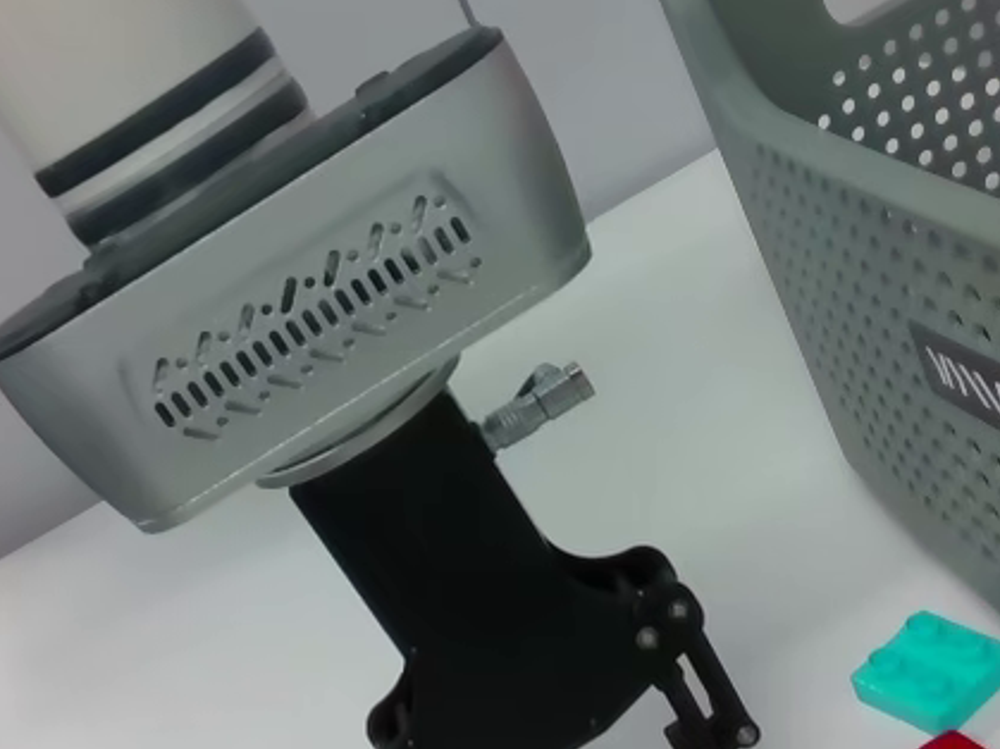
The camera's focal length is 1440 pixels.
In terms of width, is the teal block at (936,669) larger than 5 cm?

No.

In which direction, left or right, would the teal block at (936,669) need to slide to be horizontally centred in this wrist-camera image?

Left.

